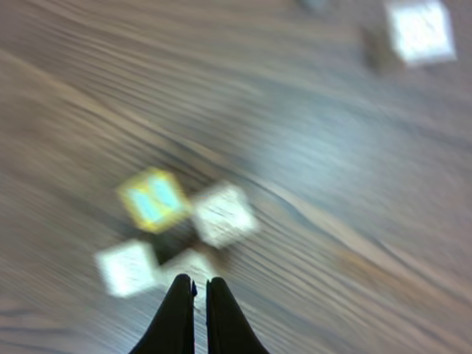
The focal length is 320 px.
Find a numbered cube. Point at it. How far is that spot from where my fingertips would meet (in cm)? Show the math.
Where the fingertips would meet: pixel (207, 292), depth ≈ 9.5 cm
Numbered cube: pixel (127, 262), depth ≈ 19.6 cm
Forward = object depth - fingertip depth = 19.6 - 9.5 = 10.1 cm
Right of the fingertips ≈ -5.0 cm
Down from the fingertips ≈ 1.8 cm
Distance = √(forward² + right² + down²) = √(10.1² + (-5.0)² + 1.8²) = 11.4 cm
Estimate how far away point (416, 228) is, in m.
0.212
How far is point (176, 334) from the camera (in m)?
0.063
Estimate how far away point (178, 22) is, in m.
0.221
